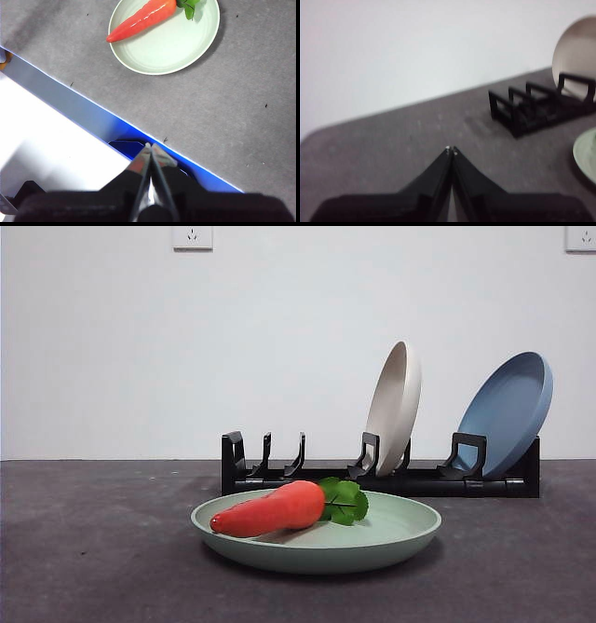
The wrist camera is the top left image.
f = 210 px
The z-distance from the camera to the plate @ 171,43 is 38 centimetres.
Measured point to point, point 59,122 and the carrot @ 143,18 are 25 centimetres apart.
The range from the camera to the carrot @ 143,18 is 37 centimetres.
